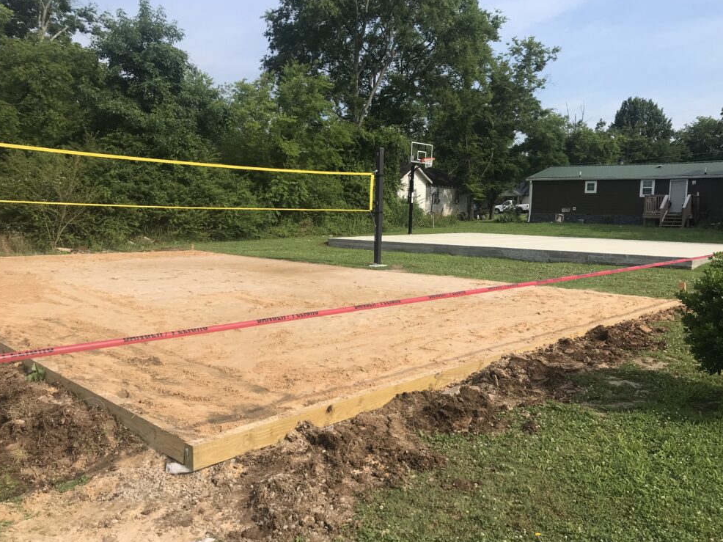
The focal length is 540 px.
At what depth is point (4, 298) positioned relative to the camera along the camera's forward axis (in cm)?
656

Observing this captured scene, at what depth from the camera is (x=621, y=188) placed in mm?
27493

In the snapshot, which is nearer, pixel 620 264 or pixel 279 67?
pixel 620 264

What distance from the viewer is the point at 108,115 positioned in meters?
18.5

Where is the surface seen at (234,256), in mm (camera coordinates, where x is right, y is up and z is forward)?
(-3035, 350, 12866)

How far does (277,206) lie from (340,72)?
50.2ft

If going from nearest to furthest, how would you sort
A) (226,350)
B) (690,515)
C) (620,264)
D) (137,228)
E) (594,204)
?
(690,515) → (226,350) → (620,264) → (137,228) → (594,204)

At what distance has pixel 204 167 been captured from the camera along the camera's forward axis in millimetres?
18006

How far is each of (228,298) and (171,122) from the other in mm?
13036

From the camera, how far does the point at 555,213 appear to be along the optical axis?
98.5 feet

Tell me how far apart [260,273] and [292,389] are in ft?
19.8

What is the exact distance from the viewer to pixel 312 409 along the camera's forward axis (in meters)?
3.05

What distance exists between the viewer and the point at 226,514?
2.24 metres

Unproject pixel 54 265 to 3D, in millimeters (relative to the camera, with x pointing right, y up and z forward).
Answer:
(-5900, 113, 10392)

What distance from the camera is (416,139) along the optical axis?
36.1m

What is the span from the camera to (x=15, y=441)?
9.29 ft

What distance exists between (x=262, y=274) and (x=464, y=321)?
4.62 metres

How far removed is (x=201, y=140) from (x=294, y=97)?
5431 mm

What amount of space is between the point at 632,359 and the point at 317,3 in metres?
28.1

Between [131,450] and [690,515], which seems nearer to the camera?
[690,515]

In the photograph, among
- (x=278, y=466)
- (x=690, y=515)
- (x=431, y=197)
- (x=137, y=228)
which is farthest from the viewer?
(x=431, y=197)

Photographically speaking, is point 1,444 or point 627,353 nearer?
point 1,444

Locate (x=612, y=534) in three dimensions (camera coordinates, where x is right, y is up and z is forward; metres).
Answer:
(0.97, -1.02, 2.07)
